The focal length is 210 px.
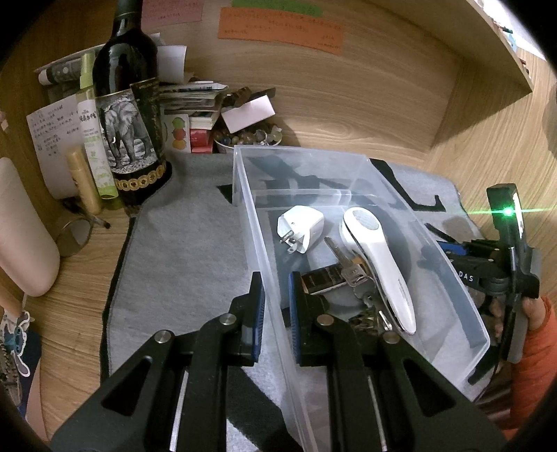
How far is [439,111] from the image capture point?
0.358m

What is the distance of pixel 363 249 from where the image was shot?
19.8 centimetres

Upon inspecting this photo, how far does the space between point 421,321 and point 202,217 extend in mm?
261

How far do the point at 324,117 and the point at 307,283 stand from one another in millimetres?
323

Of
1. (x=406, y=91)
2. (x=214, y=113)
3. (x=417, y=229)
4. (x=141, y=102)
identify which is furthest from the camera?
(x=406, y=91)

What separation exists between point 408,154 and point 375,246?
0.394m

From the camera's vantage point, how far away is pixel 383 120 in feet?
1.246

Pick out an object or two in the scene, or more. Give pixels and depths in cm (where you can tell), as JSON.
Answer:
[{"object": "grey mat", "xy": [181, 250], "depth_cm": 19.7}, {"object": "wine bottle", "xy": [130, 113], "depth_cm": 13.9}, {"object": "small dark box", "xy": [322, 277], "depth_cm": 18.7}, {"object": "clear plastic bin", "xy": [452, 296]}, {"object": "white plug adapter", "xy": [302, 228], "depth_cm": 19.4}]

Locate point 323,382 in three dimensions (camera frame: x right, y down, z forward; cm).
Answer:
(3.4, 12.1, 12.9)

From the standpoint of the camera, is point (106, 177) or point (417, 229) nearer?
point (417, 229)

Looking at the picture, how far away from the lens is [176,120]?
22.5cm

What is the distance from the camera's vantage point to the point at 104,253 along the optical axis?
18.6 centimetres

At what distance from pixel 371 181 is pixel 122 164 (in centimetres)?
27.7

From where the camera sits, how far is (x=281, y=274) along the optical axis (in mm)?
195

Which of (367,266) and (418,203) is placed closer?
(367,266)

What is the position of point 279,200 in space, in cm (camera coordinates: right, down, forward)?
(0.0, -3.0, 25.4)

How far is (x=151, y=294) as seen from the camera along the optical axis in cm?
15.9

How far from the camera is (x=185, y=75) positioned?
0.246 meters
